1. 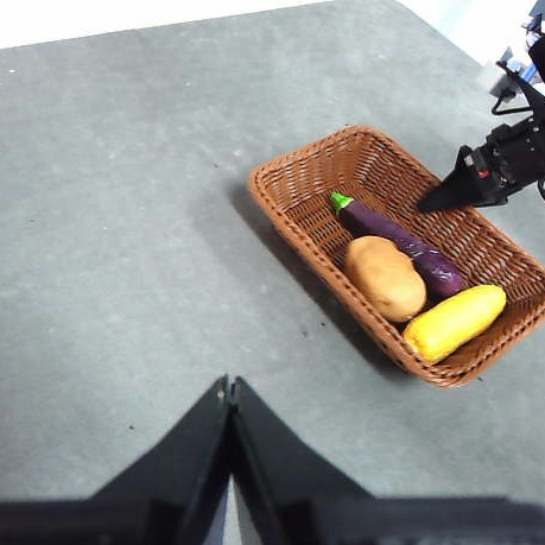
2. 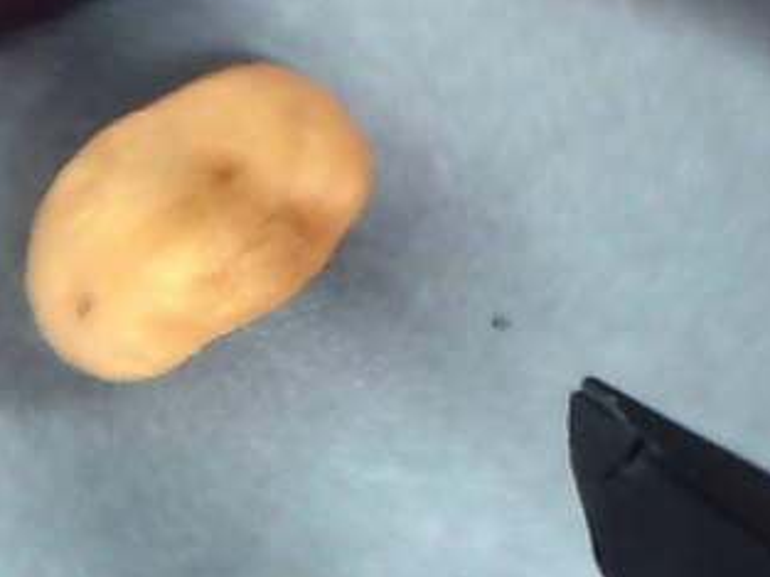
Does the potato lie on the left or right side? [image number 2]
Left

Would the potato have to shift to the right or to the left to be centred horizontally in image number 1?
Left

